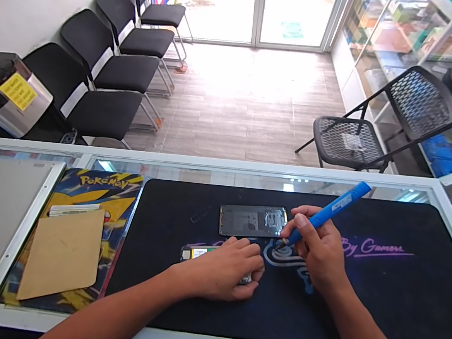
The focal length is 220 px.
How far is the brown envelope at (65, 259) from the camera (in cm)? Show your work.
Edge pixels: (103, 209), (17, 299)
True size ≈ 25.4 cm
Size in pixels = √((103 - 17)² + (299 - 209)²) = 124 px
Depth = focal length × true size / size in pixels = 220 × 25.4 / 124 = 45.1 cm
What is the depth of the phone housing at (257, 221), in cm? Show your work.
Edge pixels: (219, 220), (287, 222)
True size ≈ 15.2 cm
Size in pixels = √((287 - 219)² + (222 - 220)²) = 68 px
Depth = focal length × true size / size in pixels = 220 × 15.2 / 68 = 49.2 cm
